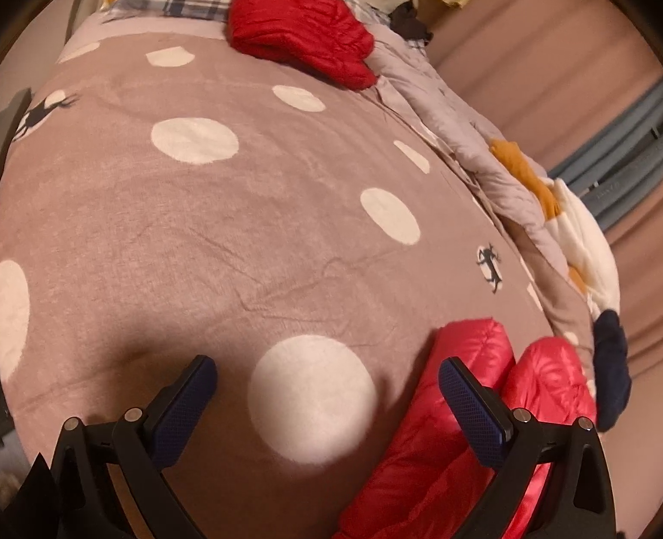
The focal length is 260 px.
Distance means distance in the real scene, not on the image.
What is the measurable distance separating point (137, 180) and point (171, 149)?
0.119ft

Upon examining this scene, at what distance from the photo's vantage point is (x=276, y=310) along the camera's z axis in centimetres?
12.5

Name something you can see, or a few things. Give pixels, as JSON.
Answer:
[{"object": "jacket", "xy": [428, 432]}]

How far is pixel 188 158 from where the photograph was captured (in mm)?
141

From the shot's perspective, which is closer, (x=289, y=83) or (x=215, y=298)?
(x=215, y=298)

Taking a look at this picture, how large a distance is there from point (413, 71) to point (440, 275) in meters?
0.681

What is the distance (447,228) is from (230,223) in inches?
9.34

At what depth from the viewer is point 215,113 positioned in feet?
0.577

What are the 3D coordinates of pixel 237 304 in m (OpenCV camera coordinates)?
(-0.043, 0.016, 0.116)

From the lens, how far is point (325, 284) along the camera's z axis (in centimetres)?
14.8

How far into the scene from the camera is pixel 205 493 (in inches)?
2.63

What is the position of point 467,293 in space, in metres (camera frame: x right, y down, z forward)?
(0.134, 0.022, 0.237)

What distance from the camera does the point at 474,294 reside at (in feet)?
0.803

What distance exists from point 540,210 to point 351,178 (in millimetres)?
525

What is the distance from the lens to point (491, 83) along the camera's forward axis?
88.8 cm

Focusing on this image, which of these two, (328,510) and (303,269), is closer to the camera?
(328,510)

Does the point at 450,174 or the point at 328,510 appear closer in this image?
the point at 328,510

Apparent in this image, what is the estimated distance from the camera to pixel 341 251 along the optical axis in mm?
168
